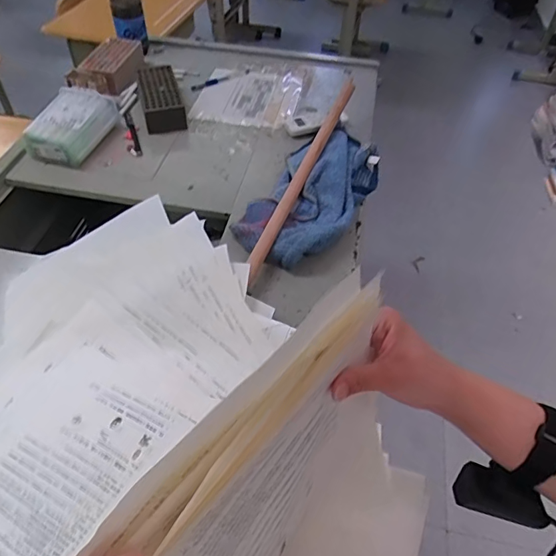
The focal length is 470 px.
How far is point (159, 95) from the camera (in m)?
0.964
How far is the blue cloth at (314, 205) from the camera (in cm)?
79.1
